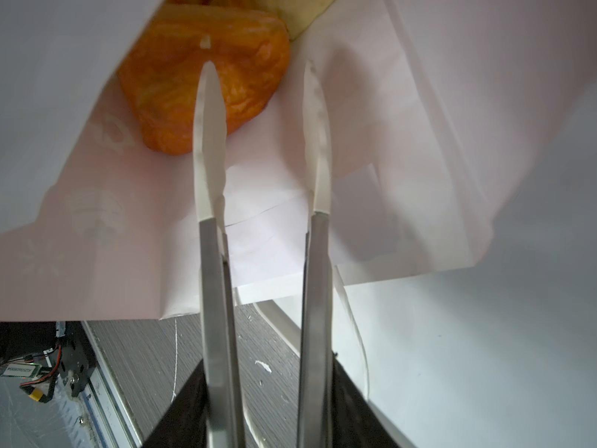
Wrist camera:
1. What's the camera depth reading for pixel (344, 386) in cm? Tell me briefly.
The depth is 8.0 cm.
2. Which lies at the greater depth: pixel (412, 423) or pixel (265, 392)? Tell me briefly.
It would be pixel (265, 392).
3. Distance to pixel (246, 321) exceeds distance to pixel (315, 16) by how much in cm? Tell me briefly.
by 6.7 cm
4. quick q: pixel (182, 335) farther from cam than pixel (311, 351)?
Yes.
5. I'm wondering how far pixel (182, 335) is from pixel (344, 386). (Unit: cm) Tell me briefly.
About 21.9 cm.
